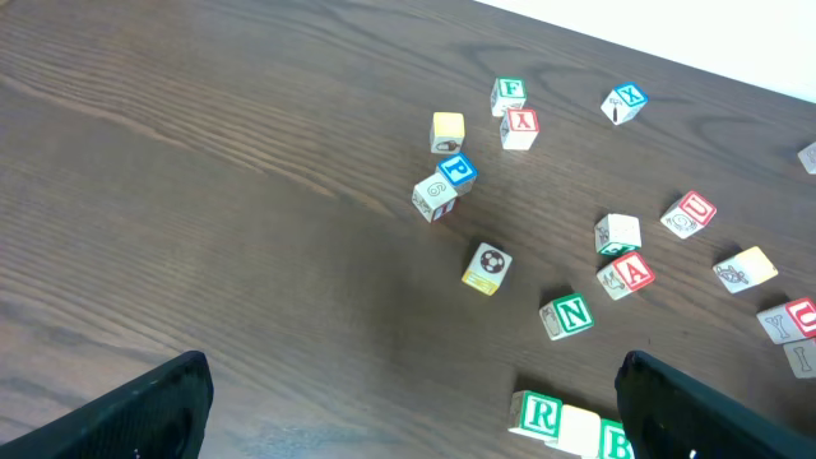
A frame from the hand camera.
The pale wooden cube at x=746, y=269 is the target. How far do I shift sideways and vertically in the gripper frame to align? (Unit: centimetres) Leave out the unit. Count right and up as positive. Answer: +30.9, -12.7
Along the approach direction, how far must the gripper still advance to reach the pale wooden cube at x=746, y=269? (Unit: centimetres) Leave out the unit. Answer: 25.3
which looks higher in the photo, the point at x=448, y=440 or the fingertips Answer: the fingertips
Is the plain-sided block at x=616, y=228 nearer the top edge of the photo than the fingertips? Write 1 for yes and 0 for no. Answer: 1
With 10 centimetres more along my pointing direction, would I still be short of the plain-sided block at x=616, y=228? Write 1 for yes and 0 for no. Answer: 1
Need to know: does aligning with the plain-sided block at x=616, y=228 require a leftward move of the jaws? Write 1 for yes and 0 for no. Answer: 0
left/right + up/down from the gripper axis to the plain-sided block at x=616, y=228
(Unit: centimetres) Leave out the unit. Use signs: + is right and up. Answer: +19.0, -9.5
